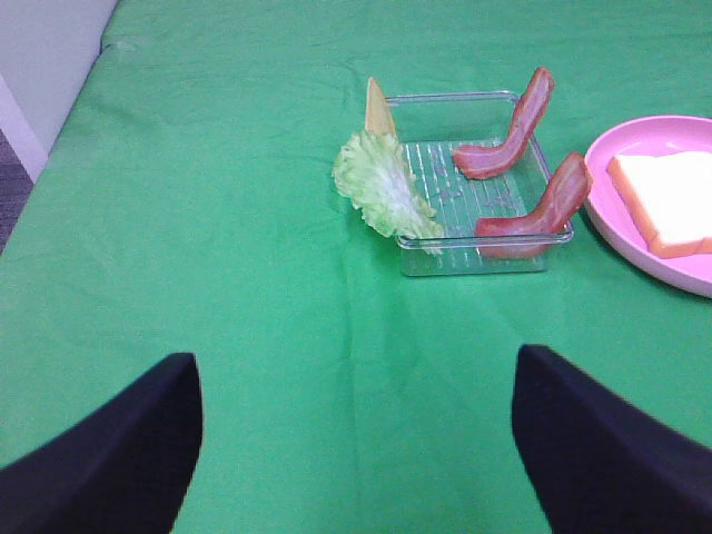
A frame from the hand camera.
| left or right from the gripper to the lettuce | right |
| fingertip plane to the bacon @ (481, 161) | 0.423 meters |
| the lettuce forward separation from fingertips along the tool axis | 0.327 meters |
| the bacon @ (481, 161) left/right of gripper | right |
